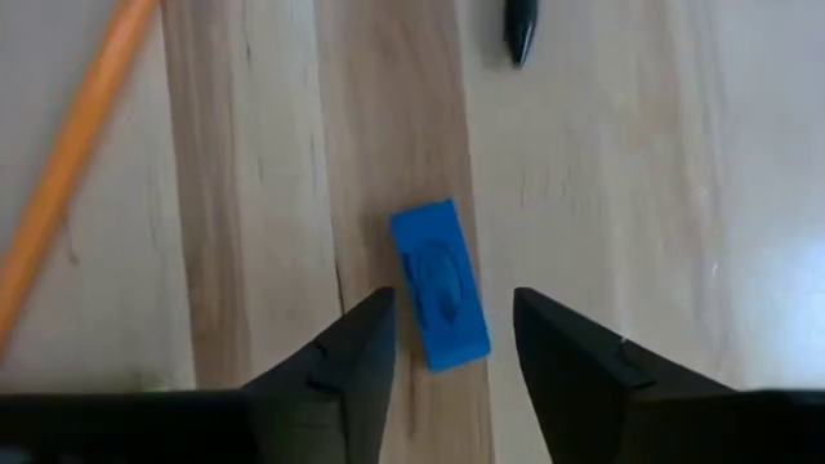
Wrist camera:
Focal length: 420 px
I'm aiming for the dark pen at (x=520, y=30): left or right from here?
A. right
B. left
A.
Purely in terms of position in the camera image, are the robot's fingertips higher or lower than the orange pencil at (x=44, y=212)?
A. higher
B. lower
B.
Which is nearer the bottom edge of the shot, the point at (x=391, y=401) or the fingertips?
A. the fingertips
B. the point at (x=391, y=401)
B.
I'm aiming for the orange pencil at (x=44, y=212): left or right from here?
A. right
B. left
B.
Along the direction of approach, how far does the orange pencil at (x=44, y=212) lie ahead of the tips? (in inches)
0.6 in
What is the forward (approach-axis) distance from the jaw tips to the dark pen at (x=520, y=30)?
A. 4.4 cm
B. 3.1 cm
A.
